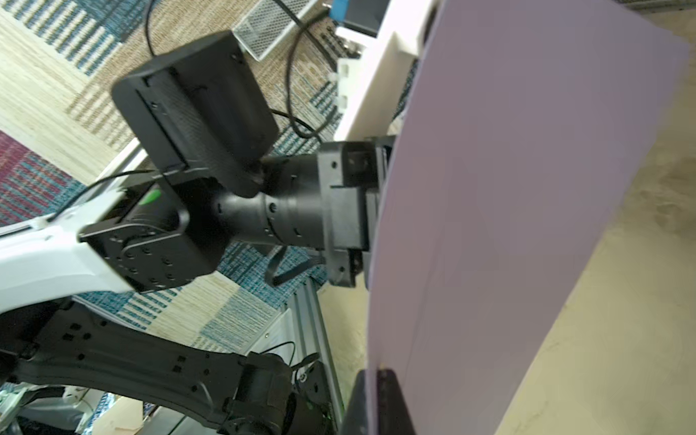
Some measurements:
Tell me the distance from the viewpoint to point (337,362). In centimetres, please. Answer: 55.2 centimetres
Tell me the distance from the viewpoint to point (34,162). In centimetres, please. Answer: 57.5 centimetres
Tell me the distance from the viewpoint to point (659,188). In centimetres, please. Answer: 33.4 centimetres
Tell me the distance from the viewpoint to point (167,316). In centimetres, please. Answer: 73.2 centimetres
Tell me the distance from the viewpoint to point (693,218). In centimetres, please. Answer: 29.8 centimetres
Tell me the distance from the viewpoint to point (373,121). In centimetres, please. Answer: 19.0 centimetres
